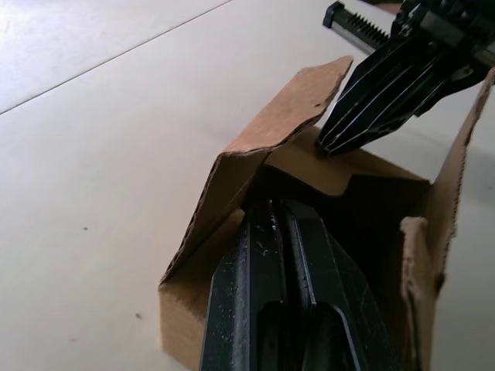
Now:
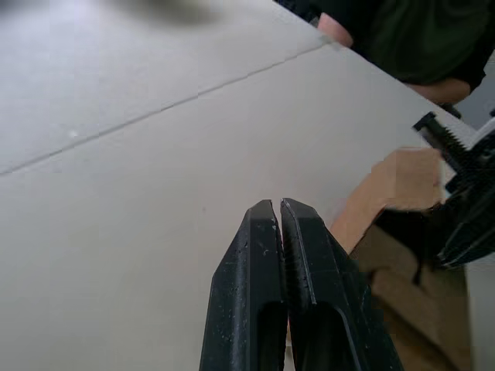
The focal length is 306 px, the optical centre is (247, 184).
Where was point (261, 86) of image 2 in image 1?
[180, 47]
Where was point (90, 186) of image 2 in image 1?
out of view
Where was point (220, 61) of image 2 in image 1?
[129, 27]
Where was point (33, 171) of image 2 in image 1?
out of view
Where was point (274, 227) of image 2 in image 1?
on the gripper
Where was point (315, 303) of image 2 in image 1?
on the gripper
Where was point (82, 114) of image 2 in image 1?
out of view
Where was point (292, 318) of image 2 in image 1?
on the gripper
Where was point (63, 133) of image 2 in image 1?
out of view
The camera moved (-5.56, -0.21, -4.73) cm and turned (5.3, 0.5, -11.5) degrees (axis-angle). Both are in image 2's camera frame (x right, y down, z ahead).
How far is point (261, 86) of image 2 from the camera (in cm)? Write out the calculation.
In image 1: (180, 47)
Lens distortion: small
With the camera's turn undone = (180, 47) rotated by (-5.3, -0.5, 11.5) degrees = (205, 69)
Shift in x = 205 - 261 = -56 px
Pixels from centre = 205 - 247 = -42 px
Depth = (focal length * move right - pixels from centre * move ahead) / shift = (306 * (-5.56) - (-42) * (-4.73)) / (-56) = (-1701.36 - 198.66) / (-56) = -1900.02 / (-56) = 33.9 cm
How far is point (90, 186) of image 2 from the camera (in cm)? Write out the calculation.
In image 1: out of view, so can't triangulate
Depth by eye: about 18.3 cm
